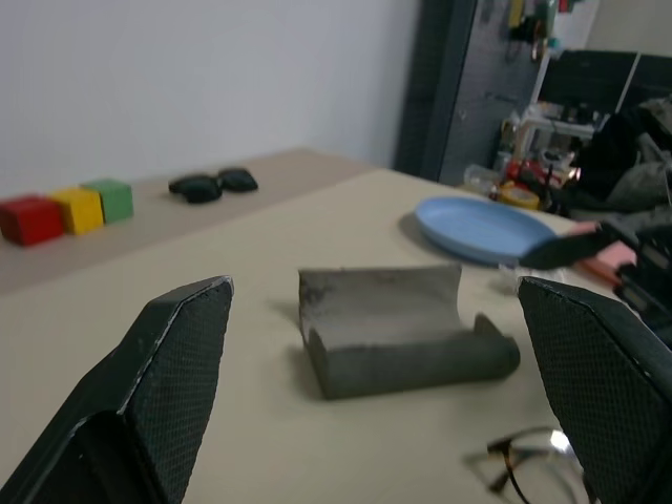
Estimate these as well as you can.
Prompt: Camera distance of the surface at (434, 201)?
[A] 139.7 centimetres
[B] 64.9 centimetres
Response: B

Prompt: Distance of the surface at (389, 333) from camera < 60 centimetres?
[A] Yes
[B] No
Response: A

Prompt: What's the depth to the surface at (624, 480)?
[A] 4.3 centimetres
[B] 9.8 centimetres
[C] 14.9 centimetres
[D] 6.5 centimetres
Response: D

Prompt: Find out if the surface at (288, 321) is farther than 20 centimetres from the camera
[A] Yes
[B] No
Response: A

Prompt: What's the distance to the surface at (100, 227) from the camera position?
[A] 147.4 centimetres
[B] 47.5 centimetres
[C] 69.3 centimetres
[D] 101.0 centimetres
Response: B

